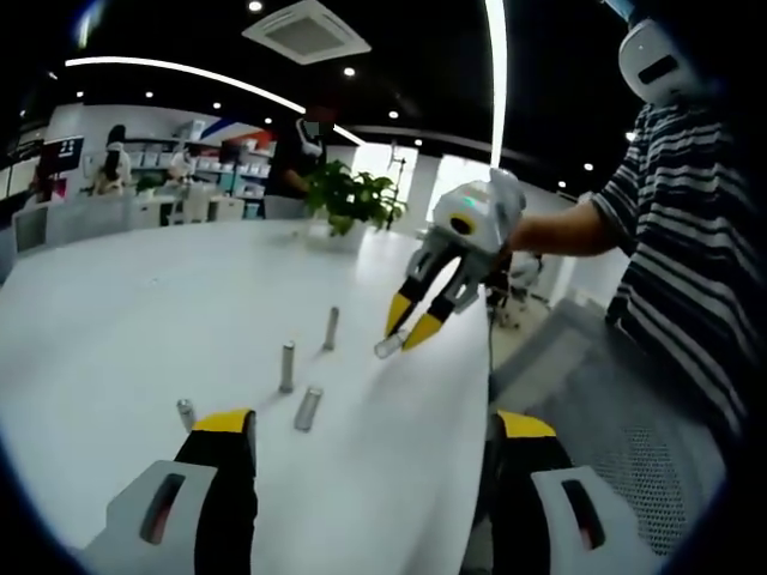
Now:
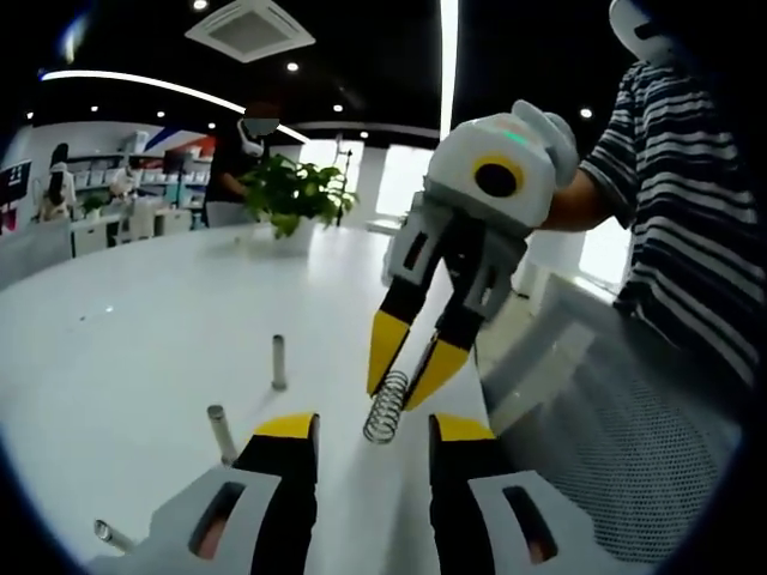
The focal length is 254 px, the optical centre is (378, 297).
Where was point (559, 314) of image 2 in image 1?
[559, 323]
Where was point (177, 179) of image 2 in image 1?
[233, 168]
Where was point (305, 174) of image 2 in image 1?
[361, 181]
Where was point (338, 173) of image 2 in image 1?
[391, 182]
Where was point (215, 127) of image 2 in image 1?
[271, 122]
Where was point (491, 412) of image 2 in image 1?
[495, 402]
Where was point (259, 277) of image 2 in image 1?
[314, 268]
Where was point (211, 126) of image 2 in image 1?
[267, 121]
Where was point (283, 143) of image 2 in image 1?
[339, 143]
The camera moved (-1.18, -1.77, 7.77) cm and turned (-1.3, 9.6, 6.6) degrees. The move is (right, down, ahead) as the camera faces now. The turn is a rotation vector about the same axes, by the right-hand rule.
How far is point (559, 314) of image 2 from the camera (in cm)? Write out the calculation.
Same point in image 1: (559, 323)
Lens distortion: too large to triangulate
Depth ~ 24.8 cm
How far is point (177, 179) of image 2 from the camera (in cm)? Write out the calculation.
Same point in image 1: (233, 168)
Lens distortion: too large to triangulate
Depth ~ 268.3 cm
